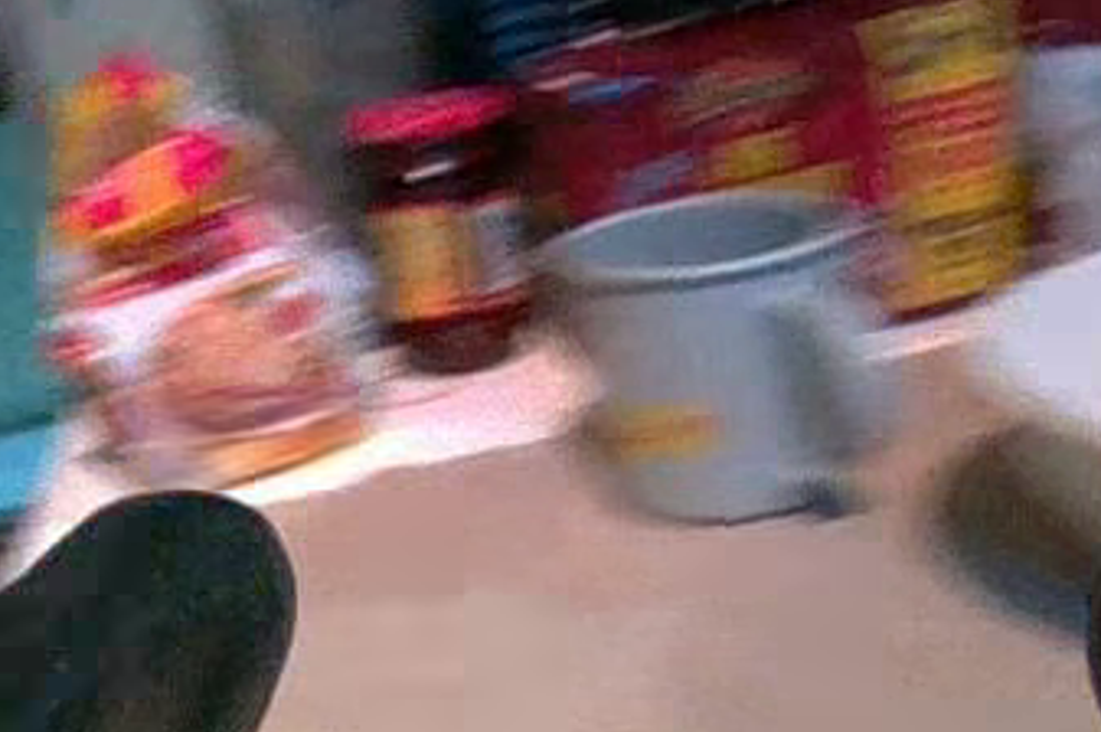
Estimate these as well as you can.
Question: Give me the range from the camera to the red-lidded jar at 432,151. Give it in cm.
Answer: Roughly 49.9 cm

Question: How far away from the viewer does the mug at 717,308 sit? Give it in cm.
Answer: Roughly 33.8 cm

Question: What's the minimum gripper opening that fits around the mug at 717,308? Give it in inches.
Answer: Roughly 3.0 in

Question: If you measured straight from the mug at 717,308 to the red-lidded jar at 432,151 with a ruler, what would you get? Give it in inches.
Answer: Roughly 7.9 in

